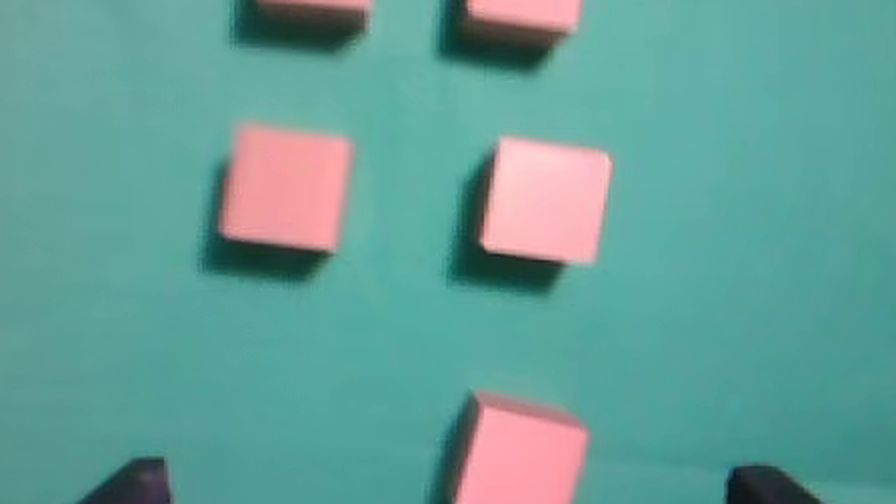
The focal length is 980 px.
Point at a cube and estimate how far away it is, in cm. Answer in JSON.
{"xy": [525, 453], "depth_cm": 26.3}
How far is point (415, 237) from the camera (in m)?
0.29
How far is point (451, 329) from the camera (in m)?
0.29
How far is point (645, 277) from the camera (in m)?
0.30
